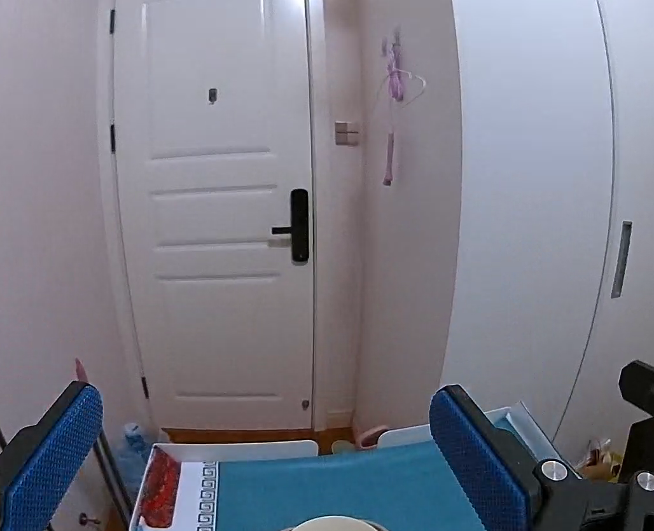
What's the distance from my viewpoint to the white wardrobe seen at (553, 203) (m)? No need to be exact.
0.66
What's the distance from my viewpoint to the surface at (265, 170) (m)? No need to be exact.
1.47
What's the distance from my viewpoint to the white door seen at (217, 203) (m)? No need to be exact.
1.48
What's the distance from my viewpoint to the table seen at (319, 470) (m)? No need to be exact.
0.61
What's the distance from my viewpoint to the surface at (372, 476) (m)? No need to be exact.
0.59
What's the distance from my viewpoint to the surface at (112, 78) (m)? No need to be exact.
1.28
